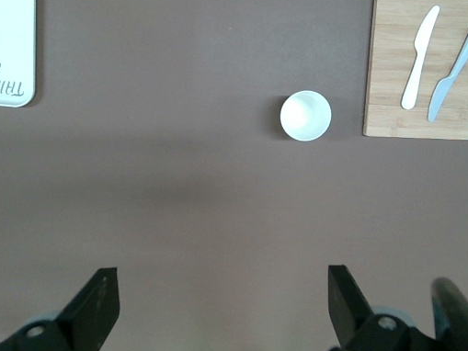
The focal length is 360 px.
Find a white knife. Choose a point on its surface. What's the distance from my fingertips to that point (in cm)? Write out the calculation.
Where the fingertips would meet: at (223, 271), depth ≈ 16.4 cm
White knife: at (423, 37), depth ≈ 58.4 cm
Ahead = object depth − fingertip depth = 58.4 − 16.4 = 42.0 cm
Right of the fingertips ≈ 30.3 cm
Down from the fingertips ≈ -23.3 cm
Total distance = √(ahead² + right² + down²) = √(42.0² + 30.3² + (-23.3)²) = 56.8 cm
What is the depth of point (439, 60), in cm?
59.0
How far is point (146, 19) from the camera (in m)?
0.589
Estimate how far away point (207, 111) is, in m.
0.613
